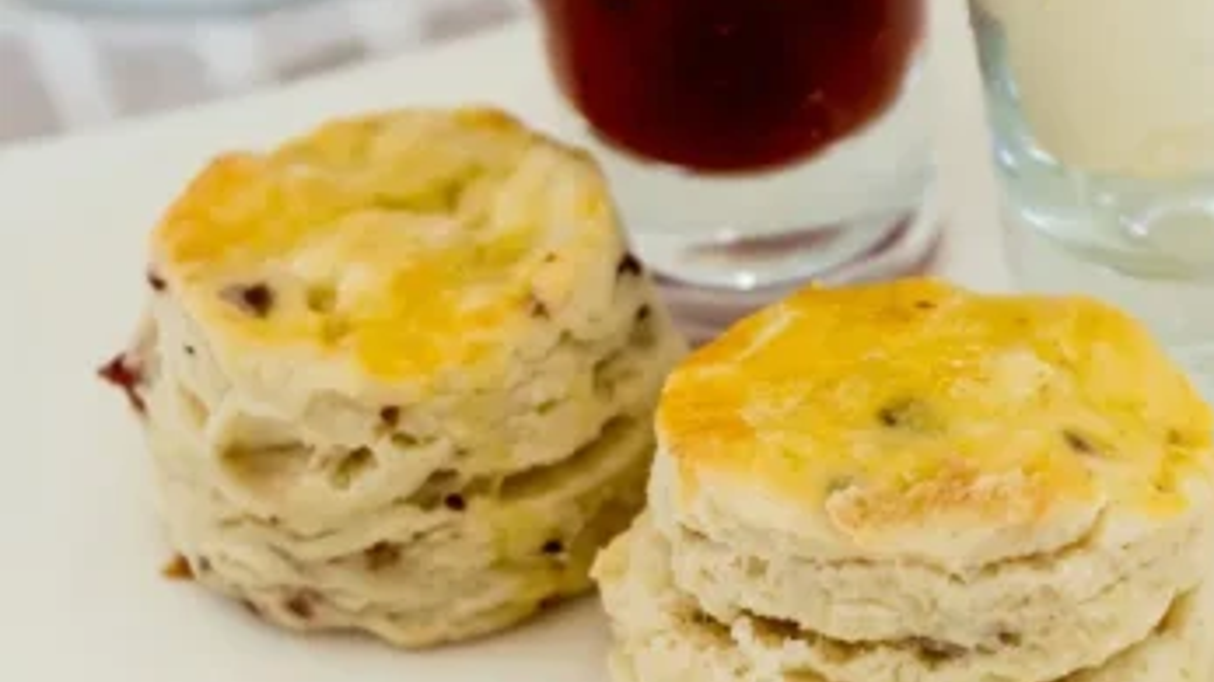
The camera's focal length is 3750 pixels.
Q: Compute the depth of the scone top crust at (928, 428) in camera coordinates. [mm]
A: Approximately 316mm.
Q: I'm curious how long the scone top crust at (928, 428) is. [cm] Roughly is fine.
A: Approximately 5cm.
